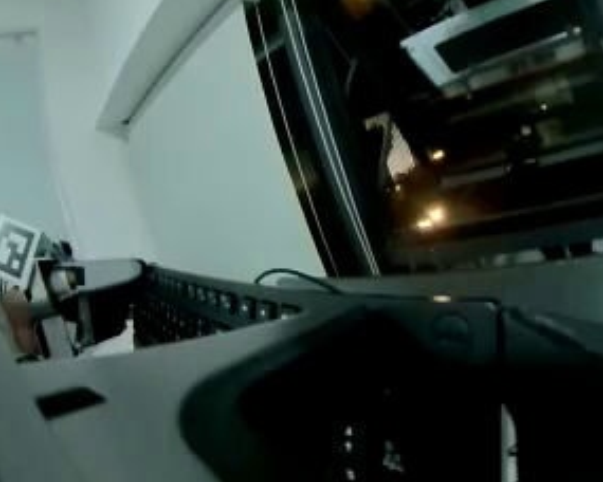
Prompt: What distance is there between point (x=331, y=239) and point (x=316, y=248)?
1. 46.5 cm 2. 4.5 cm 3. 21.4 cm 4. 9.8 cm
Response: 2

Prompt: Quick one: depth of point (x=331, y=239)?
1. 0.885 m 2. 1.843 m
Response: 1

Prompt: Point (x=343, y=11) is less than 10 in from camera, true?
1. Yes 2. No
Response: 2

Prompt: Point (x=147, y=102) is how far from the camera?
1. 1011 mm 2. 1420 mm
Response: 2

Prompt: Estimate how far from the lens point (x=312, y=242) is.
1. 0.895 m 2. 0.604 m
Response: 1

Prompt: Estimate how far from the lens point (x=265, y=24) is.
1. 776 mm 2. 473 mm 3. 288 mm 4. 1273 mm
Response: 1

